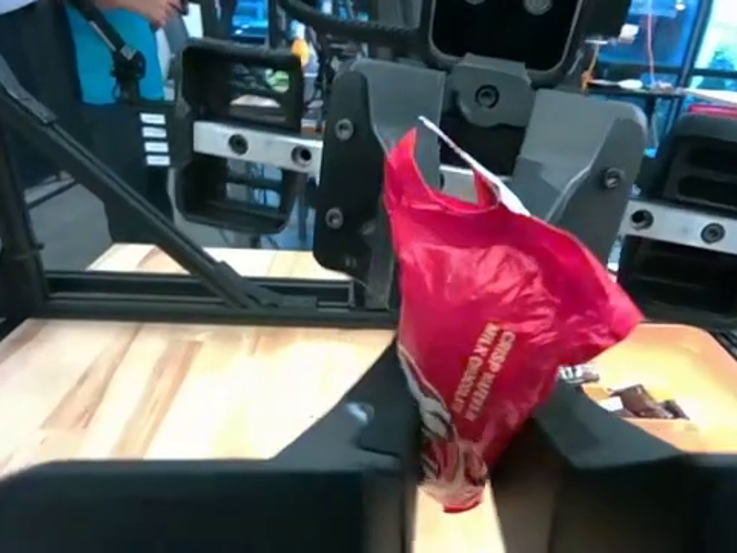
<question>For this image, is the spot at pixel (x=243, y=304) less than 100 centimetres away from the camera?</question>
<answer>Yes.</answer>
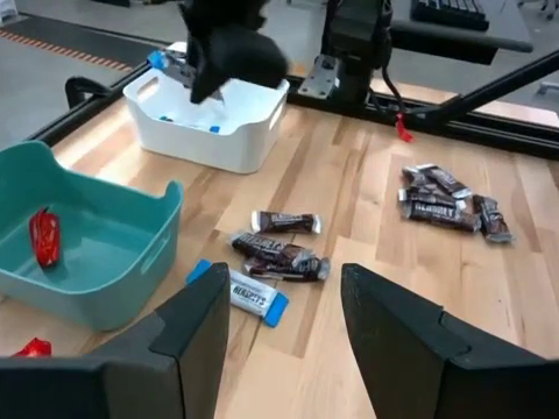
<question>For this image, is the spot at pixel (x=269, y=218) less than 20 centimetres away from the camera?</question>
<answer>No.</answer>
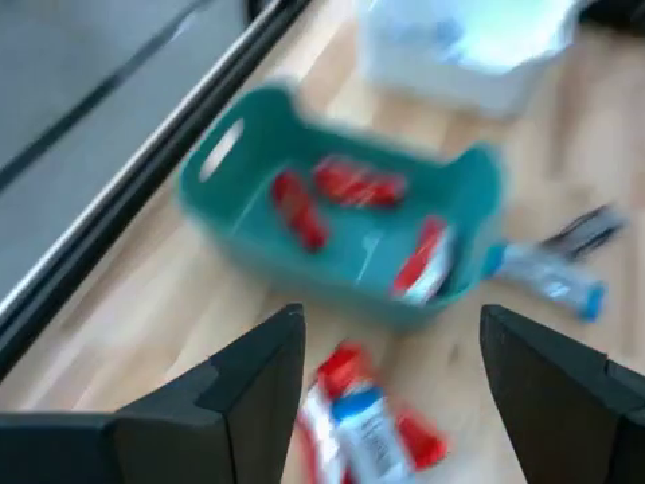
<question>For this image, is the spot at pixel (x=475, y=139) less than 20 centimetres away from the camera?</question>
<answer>No.</answer>
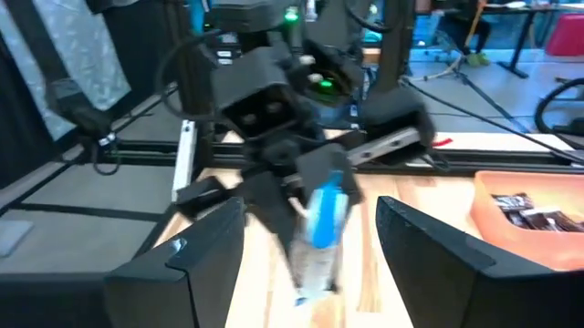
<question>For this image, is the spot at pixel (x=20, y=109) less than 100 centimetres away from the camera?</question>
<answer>No.</answer>
